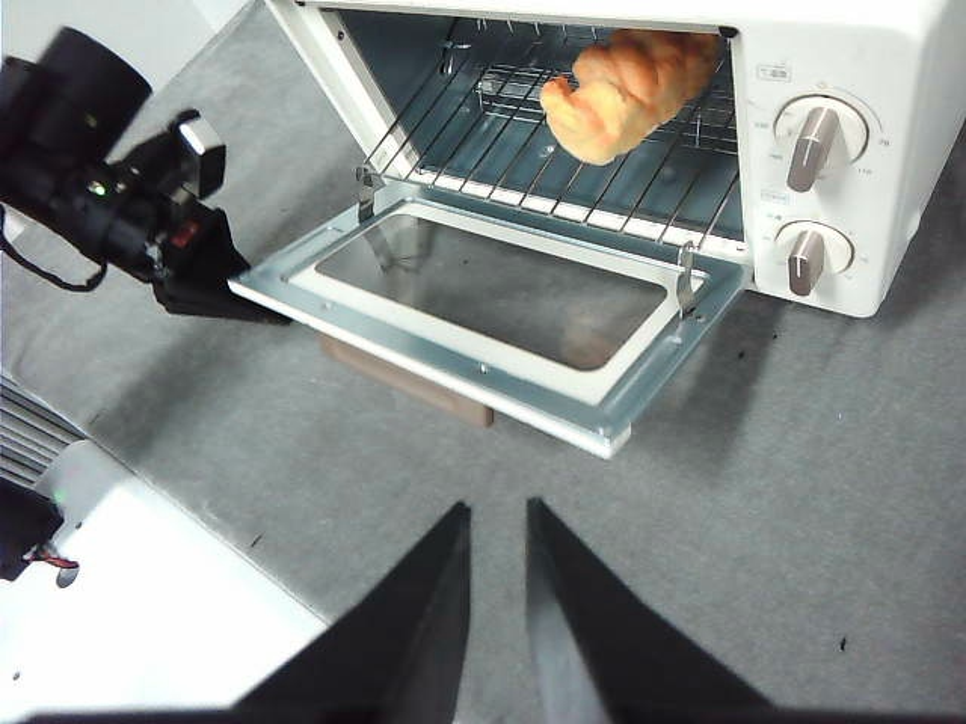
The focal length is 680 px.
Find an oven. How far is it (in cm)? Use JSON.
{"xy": [535, 279], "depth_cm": 42.2}
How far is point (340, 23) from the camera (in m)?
0.430
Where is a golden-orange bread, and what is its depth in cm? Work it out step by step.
Location: (636, 79)
Edge pixels: (604, 45), (662, 121)
Apparent span = sqrt((662 - 604)^2 + (121 - 45)^2) = 96 px
True span ≈ 4.8 cm
Distance = focal length * true span / apparent span = 680 * 4.8 / 96 = 34.0 cm
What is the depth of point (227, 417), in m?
0.522
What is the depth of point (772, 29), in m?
0.251
